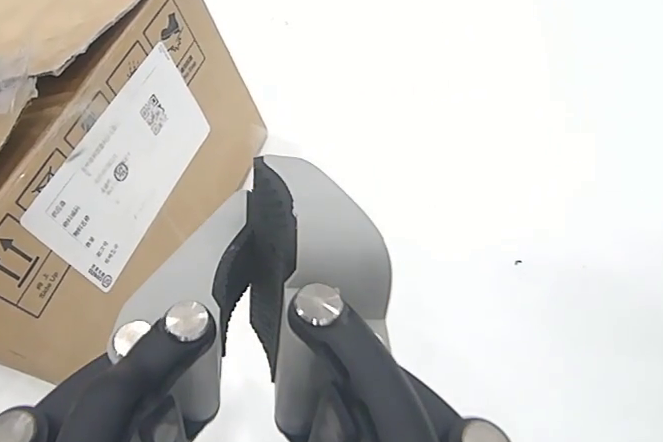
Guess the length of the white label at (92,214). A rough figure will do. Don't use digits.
one hundred twenty-five millimetres
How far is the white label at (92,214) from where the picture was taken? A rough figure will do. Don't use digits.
two hundred fifty-nine millimetres
